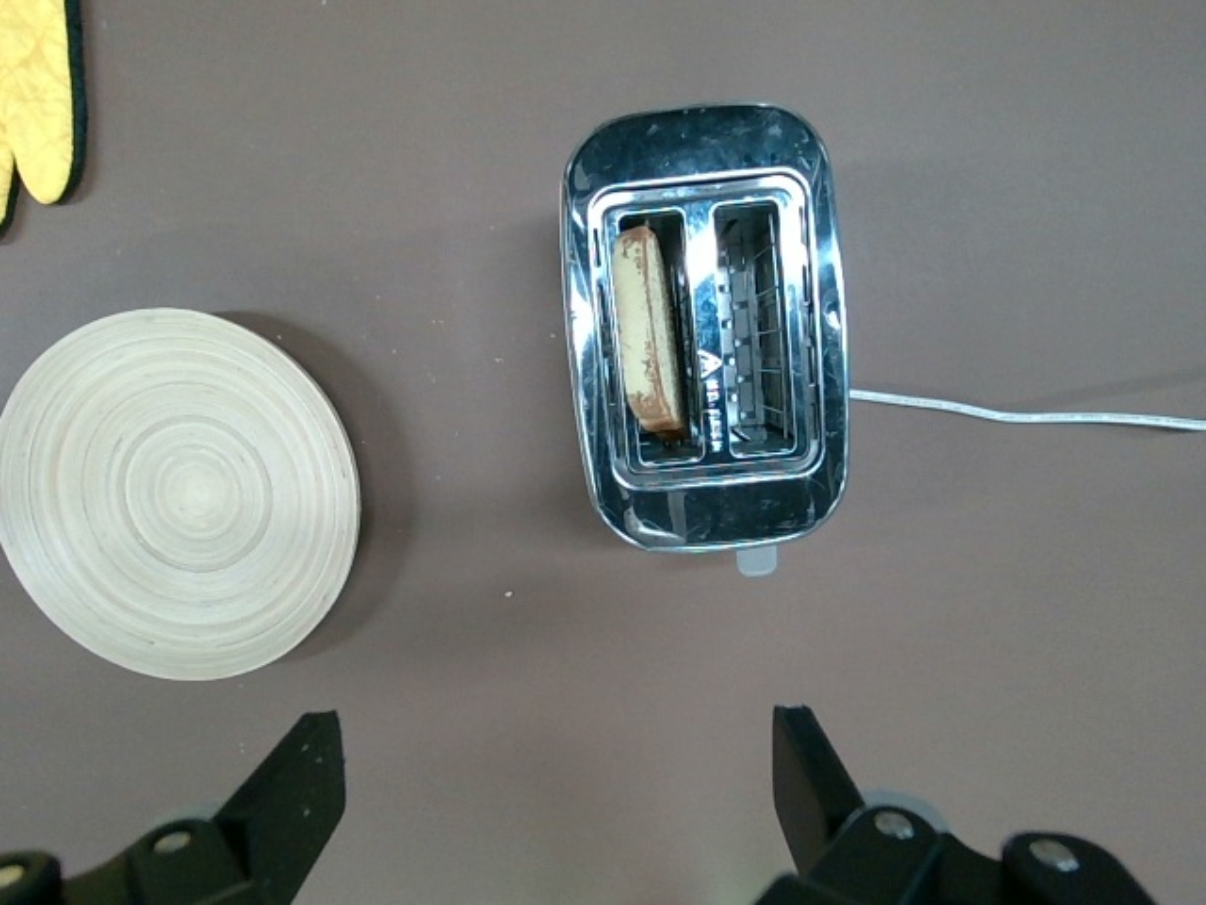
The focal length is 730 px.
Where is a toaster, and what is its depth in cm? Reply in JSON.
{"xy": [709, 151], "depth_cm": 39.1}
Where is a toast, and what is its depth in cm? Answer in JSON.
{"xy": [643, 357], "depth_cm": 39.9}
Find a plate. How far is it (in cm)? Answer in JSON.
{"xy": [181, 493], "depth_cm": 60.8}
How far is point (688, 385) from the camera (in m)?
0.420
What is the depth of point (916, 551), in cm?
59.5
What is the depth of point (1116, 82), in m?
0.545
